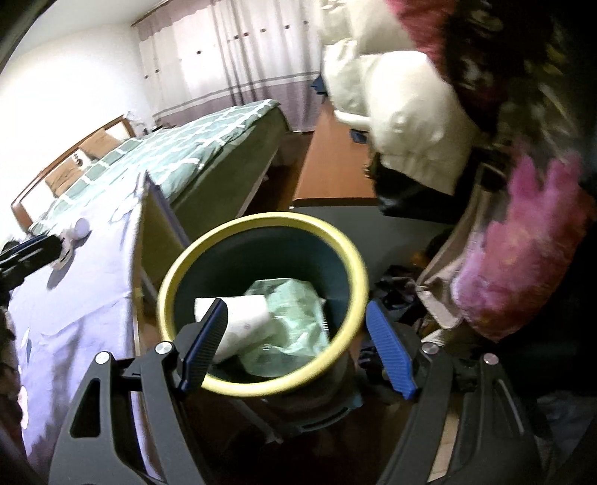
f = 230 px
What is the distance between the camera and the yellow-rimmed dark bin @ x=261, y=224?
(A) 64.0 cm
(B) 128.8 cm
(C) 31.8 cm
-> (C)
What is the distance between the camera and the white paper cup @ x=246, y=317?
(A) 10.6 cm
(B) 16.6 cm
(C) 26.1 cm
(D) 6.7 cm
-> (C)
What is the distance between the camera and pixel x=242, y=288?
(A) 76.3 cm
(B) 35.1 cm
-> (B)
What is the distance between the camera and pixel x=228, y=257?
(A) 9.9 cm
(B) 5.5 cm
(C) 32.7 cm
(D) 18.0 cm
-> (C)
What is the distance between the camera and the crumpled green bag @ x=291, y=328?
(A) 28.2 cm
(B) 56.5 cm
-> (A)
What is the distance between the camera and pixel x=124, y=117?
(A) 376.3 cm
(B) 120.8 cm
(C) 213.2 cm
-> (C)
